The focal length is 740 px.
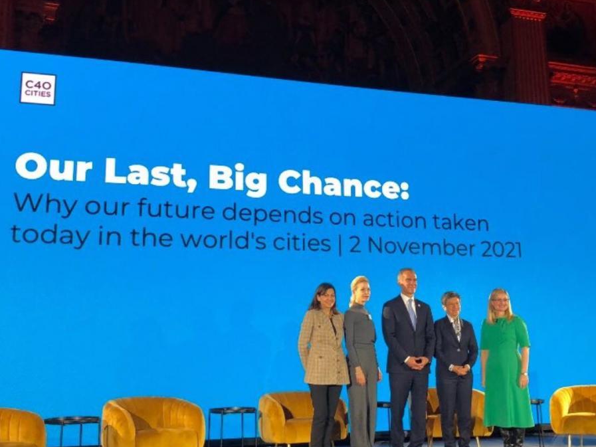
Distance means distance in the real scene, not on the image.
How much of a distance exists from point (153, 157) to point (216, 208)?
0.75 meters

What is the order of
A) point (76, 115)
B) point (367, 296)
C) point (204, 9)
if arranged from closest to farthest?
point (367, 296)
point (76, 115)
point (204, 9)

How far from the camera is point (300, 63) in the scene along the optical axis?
497 inches

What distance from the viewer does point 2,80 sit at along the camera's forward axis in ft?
21.2

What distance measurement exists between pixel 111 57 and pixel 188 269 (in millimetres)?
5976

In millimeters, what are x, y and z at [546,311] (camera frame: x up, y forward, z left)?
(-926, 7727, -2605)

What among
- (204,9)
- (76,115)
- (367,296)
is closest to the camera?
(367,296)

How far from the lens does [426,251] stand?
24.2 ft

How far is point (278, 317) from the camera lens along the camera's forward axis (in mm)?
6957

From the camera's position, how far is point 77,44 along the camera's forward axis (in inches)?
450

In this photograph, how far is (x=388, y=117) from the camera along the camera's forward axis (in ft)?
24.8

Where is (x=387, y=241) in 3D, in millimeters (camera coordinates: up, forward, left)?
(-177, 7280, -884)

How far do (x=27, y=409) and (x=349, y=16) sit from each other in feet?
30.4

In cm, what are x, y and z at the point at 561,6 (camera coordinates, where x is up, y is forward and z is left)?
(368, 1248, -446)

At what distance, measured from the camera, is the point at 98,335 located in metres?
6.43

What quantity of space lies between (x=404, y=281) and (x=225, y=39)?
24.9 ft

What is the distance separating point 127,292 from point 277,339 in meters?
1.44

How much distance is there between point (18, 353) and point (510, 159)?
17.1ft

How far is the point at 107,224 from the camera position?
6.56 metres

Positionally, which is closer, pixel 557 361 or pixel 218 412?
pixel 218 412

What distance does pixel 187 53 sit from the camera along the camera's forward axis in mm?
11946

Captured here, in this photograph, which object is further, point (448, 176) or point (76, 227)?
point (448, 176)

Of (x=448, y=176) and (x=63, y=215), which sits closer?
(x=63, y=215)
